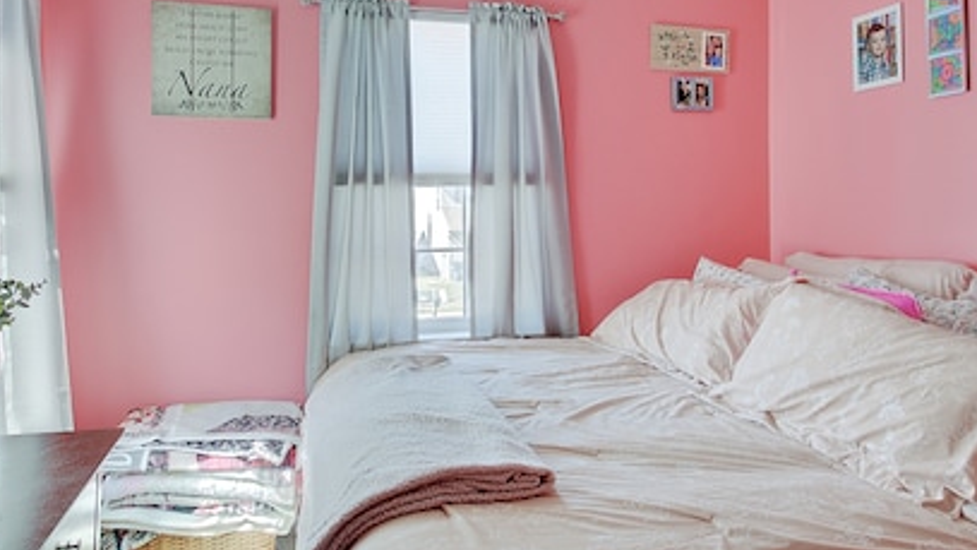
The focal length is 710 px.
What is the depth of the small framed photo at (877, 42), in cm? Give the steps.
Edge pixels: (877, 9), (878, 88)
Actual size ≈ 32.8 cm
Apparent size = √((878 − 877)² + (88 − 9)²) = 79 px
Depth = focal length × actual size / apparent size = 710 × 32.8 / 79 = 294.8 cm
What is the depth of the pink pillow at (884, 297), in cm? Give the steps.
Edge pixels: (847, 285), (923, 318)
Actual size ≈ 25.6 cm
Apparent size = √((923 − 847)² + (318 − 285)²) = 83 px
Depth = focal length × actual size / apparent size = 710 × 25.6 / 83 = 219.0 cm
